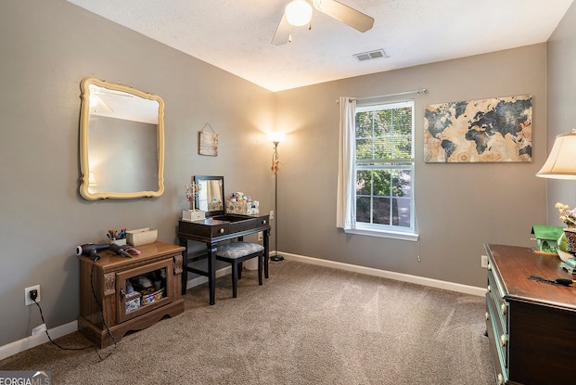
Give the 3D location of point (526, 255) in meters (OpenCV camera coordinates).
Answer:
(1.49, 0.39, 1.73)

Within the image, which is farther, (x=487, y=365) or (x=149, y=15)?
(x=149, y=15)

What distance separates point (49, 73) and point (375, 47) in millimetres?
2802

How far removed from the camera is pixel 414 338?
214cm

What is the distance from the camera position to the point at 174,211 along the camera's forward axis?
9.63ft

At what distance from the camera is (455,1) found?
6.73 feet

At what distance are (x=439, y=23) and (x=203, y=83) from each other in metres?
2.40

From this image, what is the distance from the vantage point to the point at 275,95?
4278 mm

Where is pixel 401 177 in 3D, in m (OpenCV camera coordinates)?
(1.40, -0.19, 3.43)

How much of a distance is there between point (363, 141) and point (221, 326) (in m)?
2.75

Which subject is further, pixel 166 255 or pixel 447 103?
pixel 447 103

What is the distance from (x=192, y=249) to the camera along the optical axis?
123 inches

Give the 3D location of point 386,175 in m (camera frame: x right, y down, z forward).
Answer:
(1.25, -0.21, 3.53)

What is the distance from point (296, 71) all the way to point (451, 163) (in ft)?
6.93

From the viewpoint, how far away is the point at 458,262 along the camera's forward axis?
9.93ft

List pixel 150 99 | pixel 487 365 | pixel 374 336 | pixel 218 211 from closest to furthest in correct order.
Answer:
pixel 487 365 < pixel 374 336 < pixel 150 99 < pixel 218 211

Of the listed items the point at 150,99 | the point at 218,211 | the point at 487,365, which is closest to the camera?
the point at 487,365

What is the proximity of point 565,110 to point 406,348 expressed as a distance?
2231 millimetres

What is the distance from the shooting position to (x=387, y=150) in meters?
3.51

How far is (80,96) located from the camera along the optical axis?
2.19 metres

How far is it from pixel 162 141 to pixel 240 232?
122cm

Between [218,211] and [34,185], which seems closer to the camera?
[34,185]

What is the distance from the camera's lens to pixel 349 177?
11.8ft
